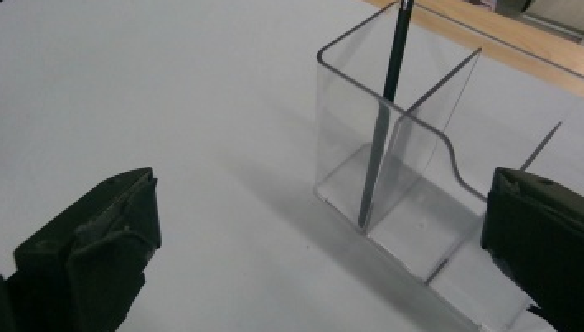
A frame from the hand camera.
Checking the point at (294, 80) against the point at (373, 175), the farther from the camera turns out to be the point at (294, 80).
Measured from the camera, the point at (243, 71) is 12 in away.
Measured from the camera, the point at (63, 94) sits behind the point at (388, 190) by 5 in.
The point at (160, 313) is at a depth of 7 in.
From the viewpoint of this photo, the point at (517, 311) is 7 in away.
